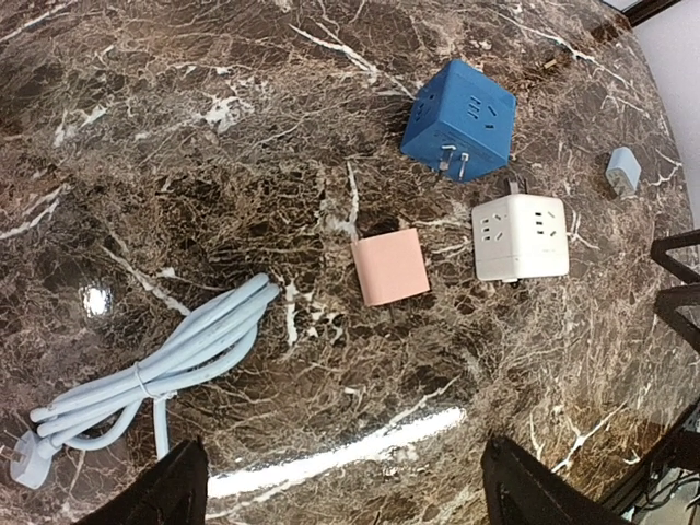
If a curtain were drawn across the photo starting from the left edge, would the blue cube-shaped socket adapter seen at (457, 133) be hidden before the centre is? No
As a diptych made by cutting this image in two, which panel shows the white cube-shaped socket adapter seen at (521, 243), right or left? Right
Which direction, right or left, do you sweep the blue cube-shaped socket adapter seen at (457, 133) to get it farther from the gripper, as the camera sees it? Right
